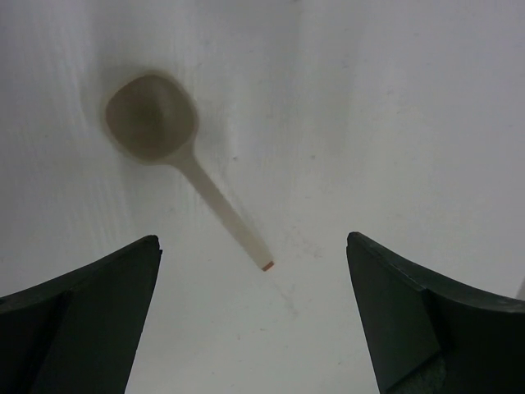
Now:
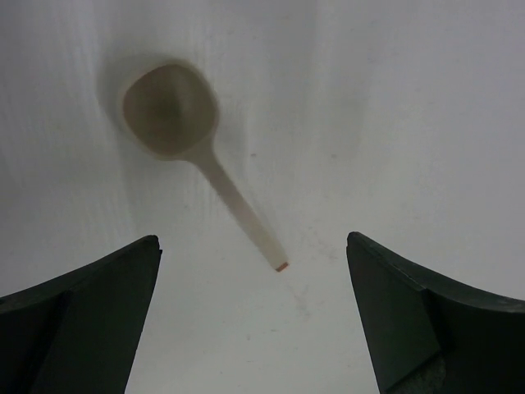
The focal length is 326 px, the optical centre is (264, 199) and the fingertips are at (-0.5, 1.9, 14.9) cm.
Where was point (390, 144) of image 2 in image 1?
[372, 143]
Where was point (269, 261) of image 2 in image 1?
[255, 261]
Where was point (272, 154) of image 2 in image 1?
[253, 157]
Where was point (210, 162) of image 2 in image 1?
[192, 166]
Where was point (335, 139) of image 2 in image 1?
[316, 140]
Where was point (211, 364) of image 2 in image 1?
[203, 364]
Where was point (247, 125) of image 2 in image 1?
[227, 130]
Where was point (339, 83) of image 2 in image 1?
[318, 86]
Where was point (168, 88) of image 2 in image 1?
[149, 94]
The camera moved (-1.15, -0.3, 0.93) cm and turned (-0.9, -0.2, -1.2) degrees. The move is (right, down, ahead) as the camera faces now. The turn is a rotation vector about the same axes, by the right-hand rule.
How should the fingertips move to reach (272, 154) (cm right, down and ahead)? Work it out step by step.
In image 1: (253, 157)
Lens distortion: small
Without the rotation = (253, 157) rotated by (0.9, 0.2, 1.2) degrees = (255, 152)
Shift in x = 255 - 272 = -17 px
Pixels from centre = 255 - 264 = -9 px
Depth = (focal length × move right - pixels from centre × move ahead) / shift = (326 × (-1.15) - (-9) × 0.93) / (-17) = (-374.9 - (-8.37)) / (-17) = -366.53 / (-17) = 21.6 cm
Right of the camera = (x - centre x) × depth / focal length = (272 - 264) × 21.6 / 326 = 0.5 cm
Down from the camera = (y - centre y) × depth / focal length = (154 - 199) × 21.6 / 326 = -3.0 cm
From the fingertips = (right, down, depth) - fingertips = (0.5, -3.0, 21.6) - (-0.5, 1.9, 14.9) = (1.0, -4.9, 6.7) cm
Is that point where the fingertips would close? no
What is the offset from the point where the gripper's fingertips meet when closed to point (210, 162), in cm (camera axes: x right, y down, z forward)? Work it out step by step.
In image 1: (192, 166)
Lens distortion: small
Without the rotation = (192, 166) rotated by (0.9, 0.2, 1.2) degrees = (194, 159)
Shift in x = 194 - 210 = -16 px
Pixels from centre = 194 - 264 = -70 px
Depth = (focal length × move right - pixels from centre × move ahead) / shift = (326 × (-1.15) - (-70) × 0.93) / (-16) = (-374.9 - (-65.1)) / (-16) = -309.8 / (-16) = 19.4 cm
Right of the camera = (x - centre x) × depth / focal length = (210 - 264) × 19.4 / 326 = -3.2 cm
Down from the camera = (y - centre y) × depth / focal length = (162 - 199) × 19.4 / 326 = -2.2 cm
From the fingertips = (right, down, depth) - fingertips = (-3.2, -2.2, 19.4) - (-0.5, 1.9, 14.9) = (-2.7, -4.1, 4.5) cm
Is that point where the fingertips would close? no
